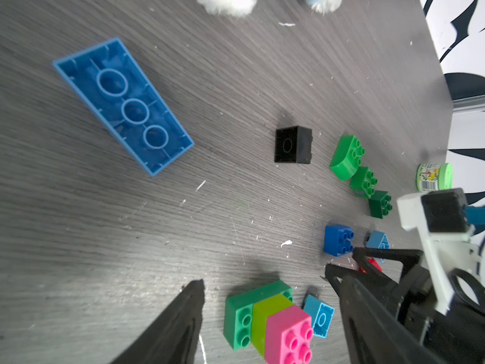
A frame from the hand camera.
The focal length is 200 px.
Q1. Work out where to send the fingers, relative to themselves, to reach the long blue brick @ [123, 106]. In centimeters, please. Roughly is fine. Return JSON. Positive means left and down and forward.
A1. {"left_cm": 8, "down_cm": -7, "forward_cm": 5}

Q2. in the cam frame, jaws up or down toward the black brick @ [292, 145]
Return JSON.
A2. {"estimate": "up"}

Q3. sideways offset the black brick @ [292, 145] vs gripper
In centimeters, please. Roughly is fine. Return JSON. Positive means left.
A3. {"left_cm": -2}

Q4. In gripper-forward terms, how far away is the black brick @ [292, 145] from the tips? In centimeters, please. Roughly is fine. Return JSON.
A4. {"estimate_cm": 12}

